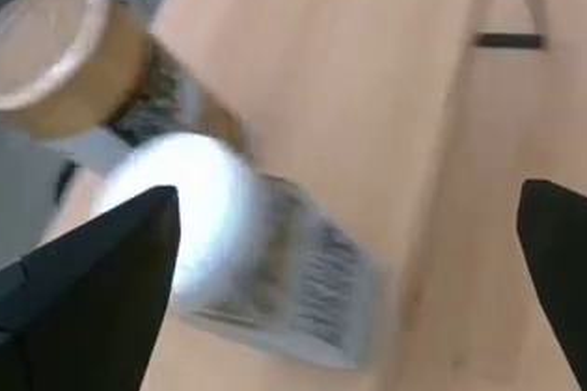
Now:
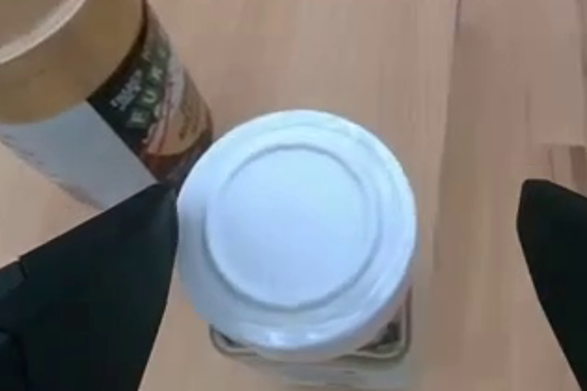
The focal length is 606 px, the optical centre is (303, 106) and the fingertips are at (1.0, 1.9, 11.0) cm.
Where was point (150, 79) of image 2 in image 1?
[156, 107]
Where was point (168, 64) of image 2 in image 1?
[173, 95]
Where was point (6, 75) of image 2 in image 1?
[34, 109]
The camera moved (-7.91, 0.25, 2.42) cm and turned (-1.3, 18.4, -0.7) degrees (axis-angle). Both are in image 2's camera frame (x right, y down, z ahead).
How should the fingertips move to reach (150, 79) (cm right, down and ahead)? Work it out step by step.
Same point in image 1: (156, 107)
Lens distortion: small
Corrected for the turn = (156, 107) rotated by (1.3, -18.4, 0.7) degrees = (-76, 89)
Disparity in x = -76 - 150 = -226 px
Pixels from centre = -76 - 303 = -379 px
Depth = (focal length × move right - pixels from centre × move ahead) / disparity = (606 × (-7.91) - (-379) × 2.42) / (-226) = (-4793.46 - (-917.18)) / (-226) = -3876.28 / (-226) = 17.2 cm
Right of the camera = (x - centre x) × depth / focal length = (150 - 303) × 17.2 / 606 = -4.3 cm
Down from the camera = (y - centre y) × depth / focal length = (79 - 106) × 17.2 / 606 = -0.8 cm
Offset = (right, down, depth) - fingertips = (-4.3, -0.8, 17.2) - (1.0, 1.9, 11.0) = (-5.3, -2.7, 6.2) cm
If I closed now, would that point be between the fingertips? no
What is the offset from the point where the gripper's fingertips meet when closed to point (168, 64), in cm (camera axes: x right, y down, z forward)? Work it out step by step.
Same point in image 1: (173, 95)
Lens distortion: small
Corrected for the turn = (173, 95) rotated by (1.3, -18.4, 0.7) degrees = (-54, 76)
Disparity in x = -54 - 168 = -222 px
Pixels from centre = -54 - 303 = -357 px
Depth = (focal length × move right - pixels from centre × move ahead) / disparity = (606 × (-7.91) - (-357) × 2.42) / (-222) = (-4793.46 - (-863.94)) / (-222) = -3929.52 / (-222) = 17.7 cm
Right of the camera = (x - centre x) × depth / focal length = (168 - 303) × 17.7 / 606 = -3.9 cm
Down from the camera = (y - centre y) × depth / focal length = (64 - 106) × 17.7 / 606 = -1.2 cm
Offset = (right, down, depth) - fingertips = (-3.9, -1.2, 17.7) - (1.0, 1.9, 11.0) = (-4.9, -3.1, 6.7) cm
If I closed now, would that point be between the fingertips? no
